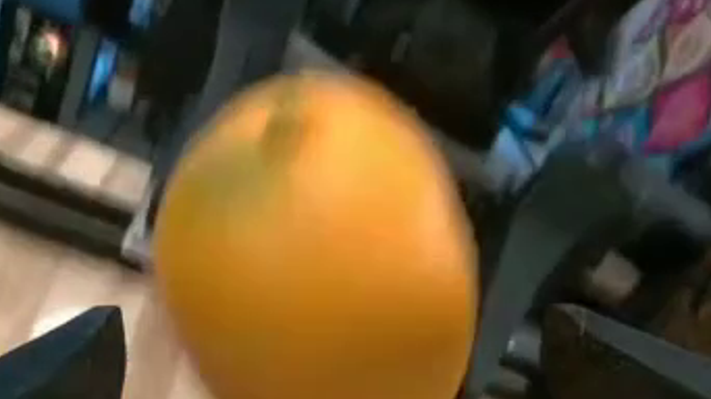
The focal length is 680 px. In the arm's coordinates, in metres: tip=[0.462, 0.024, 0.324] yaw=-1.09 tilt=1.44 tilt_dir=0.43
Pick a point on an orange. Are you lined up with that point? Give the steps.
Orange: pixel (317, 267)
Spot straight below the gripper: (334, 340)
Error right in the picture ≈ -0.011 m
Error up in the picture ≈ -0.008 m, after correcting for the viewing angle (in raw pixels, the point is above the landing spot)
Picture right, in the arm's axes = (cos(yaw), sin(yaw)) = (cos(-1.09), sin(-1.09)) = (0.462, -0.887)
Picture up, in the arm's axes = (-sin(yaw), cos(yaw)) = (0.887, 0.462)
Move = error right · picture right + error up · picture up = -0.011 · (0.462, -0.887) + (-0.008) · (0.887, 0.462) = (-0.012, 0.006) m
Goal = tip + move = (0.462, 0.024) + (-0.012, 0.006) = (0.450, 0.030) m
Distance to move = √((-0.012)² + 0.006²) = 0.013 m
Lined up (within 0.02 m)? 0.013 < 0.02, so yes
